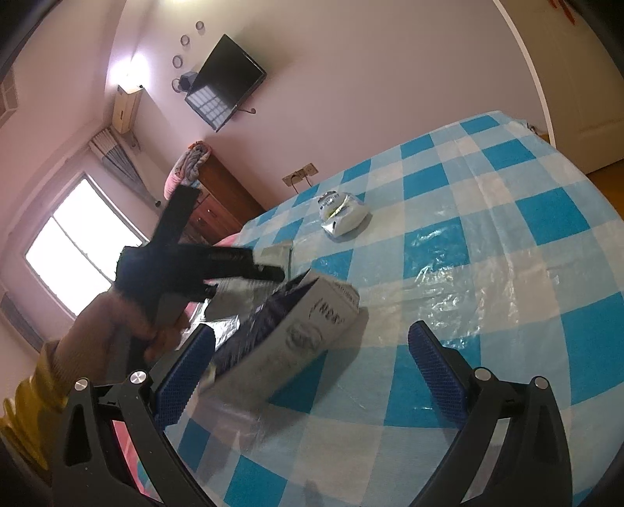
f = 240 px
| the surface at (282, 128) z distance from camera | 147.7 cm |
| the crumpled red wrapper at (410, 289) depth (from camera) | crumpled red wrapper not found |
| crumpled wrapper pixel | (341, 212) |
